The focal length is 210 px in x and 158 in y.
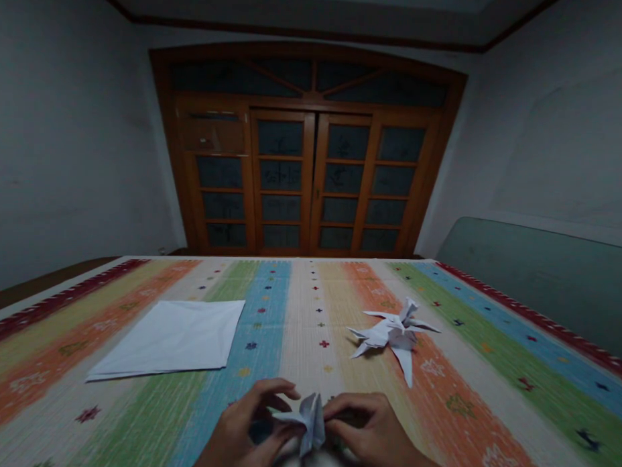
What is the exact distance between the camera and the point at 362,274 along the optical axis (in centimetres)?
77.6

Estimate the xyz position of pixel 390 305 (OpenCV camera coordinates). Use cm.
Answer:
(22.5, 27.0, 58.0)

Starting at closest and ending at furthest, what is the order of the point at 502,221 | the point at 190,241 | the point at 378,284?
the point at 378,284, the point at 502,221, the point at 190,241

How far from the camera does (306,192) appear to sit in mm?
2141

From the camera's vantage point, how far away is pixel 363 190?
2.20 metres

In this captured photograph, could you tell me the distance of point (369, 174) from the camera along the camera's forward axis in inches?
82.09

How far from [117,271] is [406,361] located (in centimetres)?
94.3

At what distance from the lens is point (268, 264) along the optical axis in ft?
2.76

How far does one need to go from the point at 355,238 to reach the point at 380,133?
1416 mm

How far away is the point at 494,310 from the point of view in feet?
1.90

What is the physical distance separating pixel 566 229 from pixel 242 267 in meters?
1.72

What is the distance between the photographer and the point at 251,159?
202.4 cm

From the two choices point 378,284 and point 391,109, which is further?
point 391,109

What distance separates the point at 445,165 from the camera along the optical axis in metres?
2.02

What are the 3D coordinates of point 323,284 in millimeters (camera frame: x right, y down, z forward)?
(43, 224, 686)

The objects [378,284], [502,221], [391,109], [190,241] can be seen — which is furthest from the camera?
[190,241]

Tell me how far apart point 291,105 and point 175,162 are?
127.3 centimetres

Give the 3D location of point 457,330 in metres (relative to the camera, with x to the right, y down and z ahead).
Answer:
(0.354, 0.312, 0.490)

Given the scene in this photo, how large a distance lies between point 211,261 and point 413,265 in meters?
0.83

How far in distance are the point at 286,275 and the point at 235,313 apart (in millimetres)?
249

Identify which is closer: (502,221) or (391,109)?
(502,221)

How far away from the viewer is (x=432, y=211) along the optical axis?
2.27m

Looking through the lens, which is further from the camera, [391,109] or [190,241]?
[190,241]
